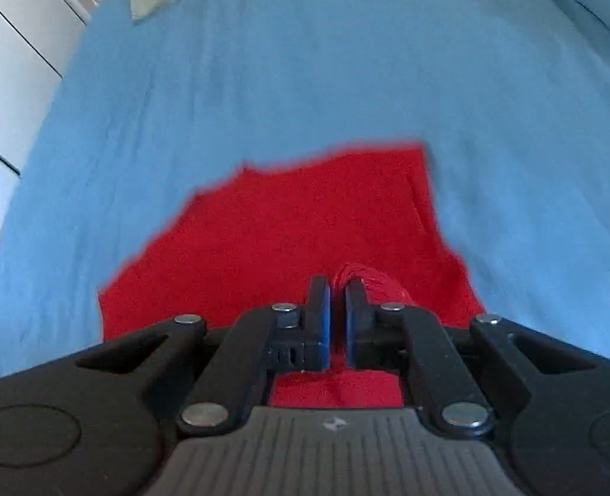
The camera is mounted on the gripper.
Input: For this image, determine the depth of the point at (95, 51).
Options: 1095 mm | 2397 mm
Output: 1095 mm
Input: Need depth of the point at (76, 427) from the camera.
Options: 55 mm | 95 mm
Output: 55 mm
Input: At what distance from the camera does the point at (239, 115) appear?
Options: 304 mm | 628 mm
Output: 628 mm
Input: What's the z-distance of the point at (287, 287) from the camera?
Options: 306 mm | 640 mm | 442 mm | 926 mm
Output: 442 mm
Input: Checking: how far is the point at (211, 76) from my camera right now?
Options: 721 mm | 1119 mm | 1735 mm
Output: 721 mm
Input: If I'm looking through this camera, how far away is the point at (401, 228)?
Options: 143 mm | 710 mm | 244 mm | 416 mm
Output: 416 mm
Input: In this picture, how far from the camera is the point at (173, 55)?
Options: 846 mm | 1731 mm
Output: 846 mm
